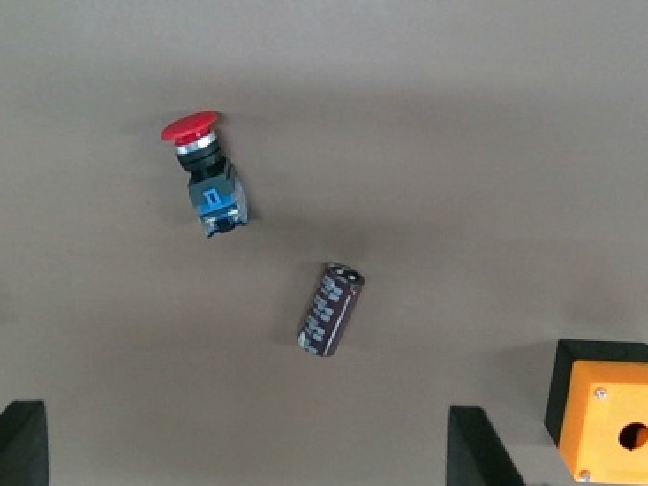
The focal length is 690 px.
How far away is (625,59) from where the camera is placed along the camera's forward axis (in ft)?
1.51

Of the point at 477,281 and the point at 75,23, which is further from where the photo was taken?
the point at 477,281

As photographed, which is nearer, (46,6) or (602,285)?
(46,6)

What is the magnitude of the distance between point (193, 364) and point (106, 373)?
0.07 meters

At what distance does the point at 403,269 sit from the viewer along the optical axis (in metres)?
0.51

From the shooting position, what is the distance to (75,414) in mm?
541

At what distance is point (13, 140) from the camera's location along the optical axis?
0.46m

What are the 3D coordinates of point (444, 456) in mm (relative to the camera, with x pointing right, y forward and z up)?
(95, 565, -169)

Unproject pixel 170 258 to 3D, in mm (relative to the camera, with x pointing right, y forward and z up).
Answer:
(-112, 499, -11)

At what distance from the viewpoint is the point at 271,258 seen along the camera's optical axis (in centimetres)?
50.2

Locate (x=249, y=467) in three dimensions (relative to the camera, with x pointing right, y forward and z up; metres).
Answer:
(-0.060, 0.563, -0.178)

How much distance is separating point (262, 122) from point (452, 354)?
0.23 meters

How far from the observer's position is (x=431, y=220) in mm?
495

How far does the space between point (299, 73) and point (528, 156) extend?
17.1 cm

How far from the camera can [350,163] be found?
1.570ft

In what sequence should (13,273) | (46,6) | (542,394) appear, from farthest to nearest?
(542,394), (13,273), (46,6)

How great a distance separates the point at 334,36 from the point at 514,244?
0.653ft

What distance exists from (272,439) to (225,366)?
0.07 m

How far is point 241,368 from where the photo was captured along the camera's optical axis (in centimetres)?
53.2

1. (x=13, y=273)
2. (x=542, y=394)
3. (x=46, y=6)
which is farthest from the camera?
(x=542, y=394)

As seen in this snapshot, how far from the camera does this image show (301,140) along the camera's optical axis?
472 mm

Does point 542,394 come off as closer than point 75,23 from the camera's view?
No

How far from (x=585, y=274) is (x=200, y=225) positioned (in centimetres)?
28.5
